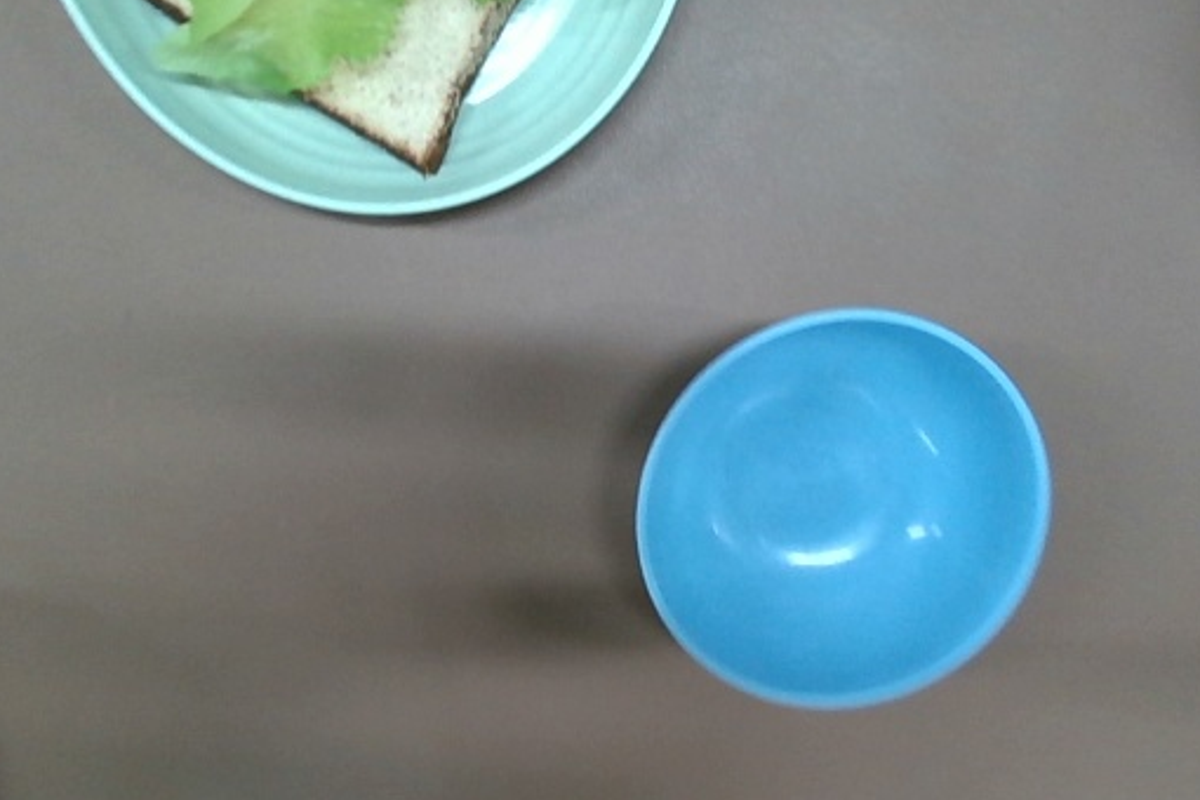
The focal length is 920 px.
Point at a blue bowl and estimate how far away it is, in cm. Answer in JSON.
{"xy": [845, 485], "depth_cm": 33.6}
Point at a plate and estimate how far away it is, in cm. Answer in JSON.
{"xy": [580, 38], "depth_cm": 29.2}
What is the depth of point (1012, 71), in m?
0.30
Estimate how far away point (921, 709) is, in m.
0.38
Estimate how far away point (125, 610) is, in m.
0.36
